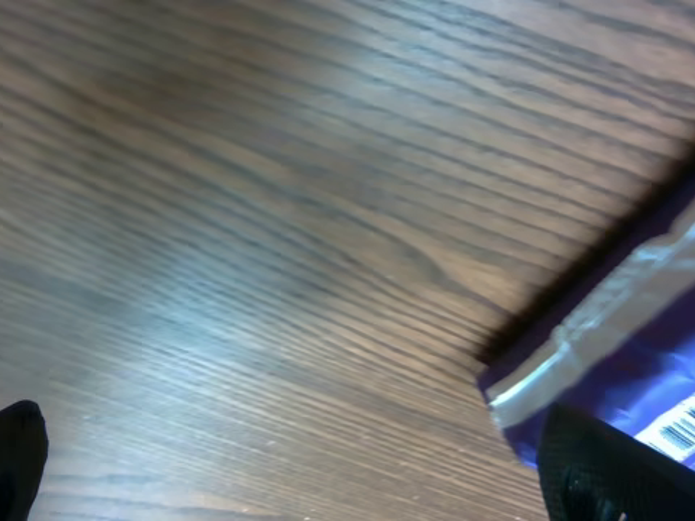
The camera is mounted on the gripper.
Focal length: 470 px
### Say the move that gets the fingers lined up with the barcode.
12.2 cm right; 3.3 cm down

### Robot, how far are your fingertips from the purple packet?
11.8 cm

### how far till the fingertips are even with the barcode
3.3 cm

